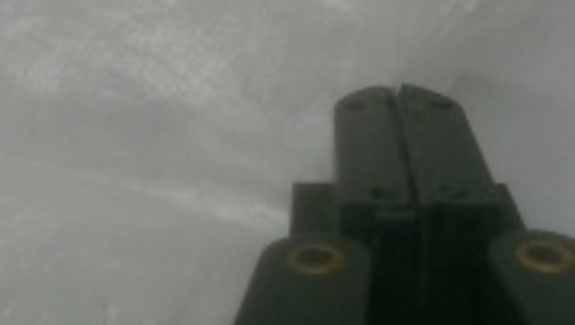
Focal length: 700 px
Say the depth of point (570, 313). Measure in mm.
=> 63 millimeters.
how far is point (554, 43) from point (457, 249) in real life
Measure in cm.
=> 4.7 centimeters.
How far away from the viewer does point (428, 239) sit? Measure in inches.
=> 3.1 inches.
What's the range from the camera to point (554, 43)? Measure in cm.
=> 10.8 centimeters.
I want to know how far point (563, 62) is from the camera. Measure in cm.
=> 11.3 centimeters.
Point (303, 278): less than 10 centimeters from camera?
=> Yes.
